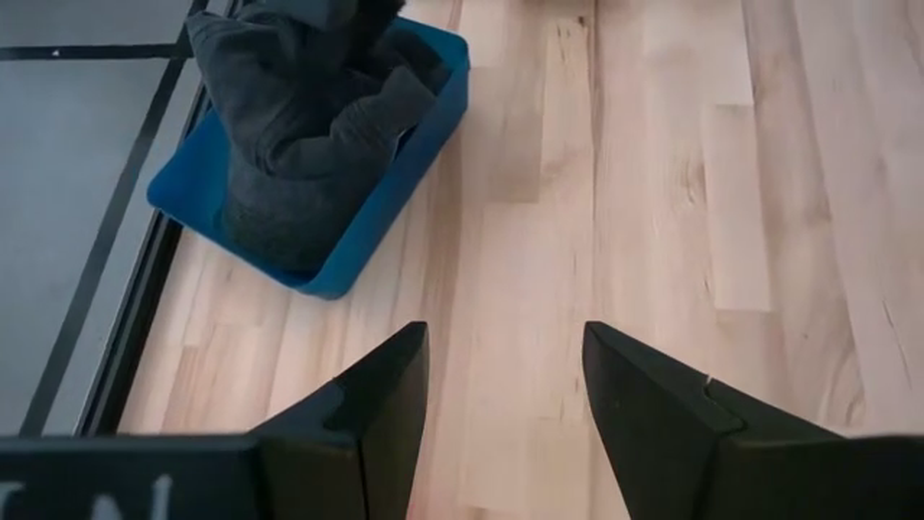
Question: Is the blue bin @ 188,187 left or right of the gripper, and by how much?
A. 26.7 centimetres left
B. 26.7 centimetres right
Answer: A. 26.7 centimetres left

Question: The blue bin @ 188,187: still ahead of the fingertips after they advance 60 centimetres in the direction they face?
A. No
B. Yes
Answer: A. No

